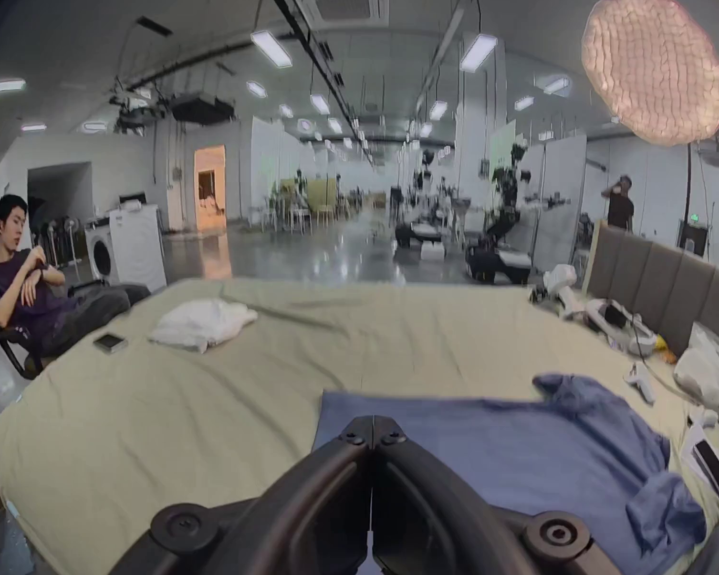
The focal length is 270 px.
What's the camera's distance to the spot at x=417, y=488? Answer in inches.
2.4
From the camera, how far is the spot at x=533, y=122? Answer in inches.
208.0
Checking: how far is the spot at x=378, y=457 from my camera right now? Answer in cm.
8.4
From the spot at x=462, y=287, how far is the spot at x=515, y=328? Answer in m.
0.345
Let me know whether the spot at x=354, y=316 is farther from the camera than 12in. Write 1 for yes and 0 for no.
1
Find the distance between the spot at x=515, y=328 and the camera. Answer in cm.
69.0
